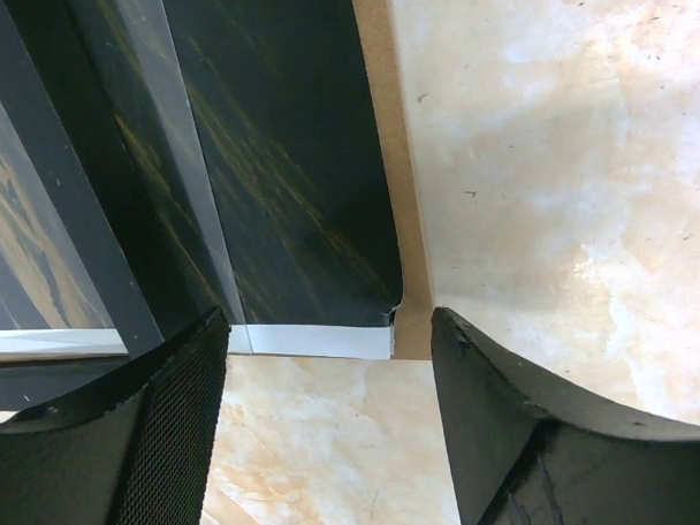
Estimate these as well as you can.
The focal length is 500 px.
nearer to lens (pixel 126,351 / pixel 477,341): pixel 477,341
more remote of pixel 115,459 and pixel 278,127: pixel 278,127
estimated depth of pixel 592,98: 0.126 m
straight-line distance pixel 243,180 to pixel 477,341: 0.090 m
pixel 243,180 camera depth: 0.160 m
